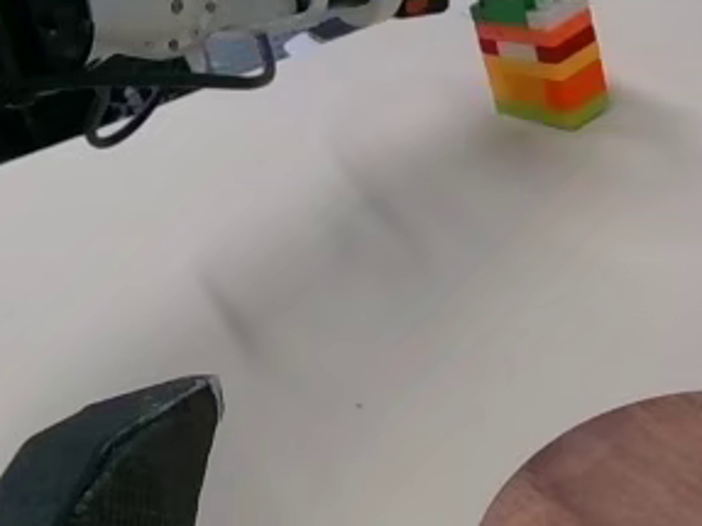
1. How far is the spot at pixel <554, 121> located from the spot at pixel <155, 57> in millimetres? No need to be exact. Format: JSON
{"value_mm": 236}
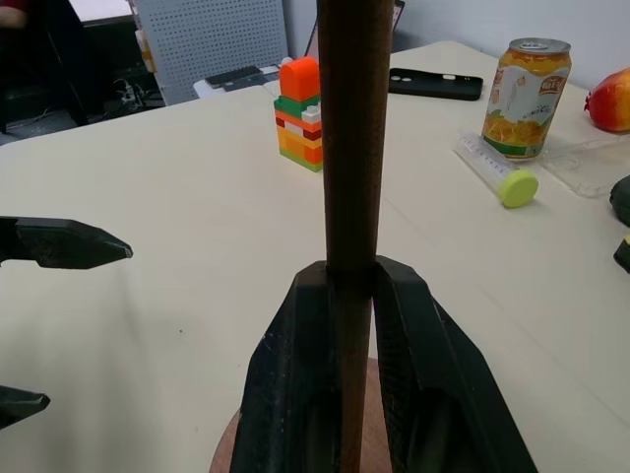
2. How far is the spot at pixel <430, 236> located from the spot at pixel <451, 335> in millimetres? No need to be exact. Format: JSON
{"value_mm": 291}
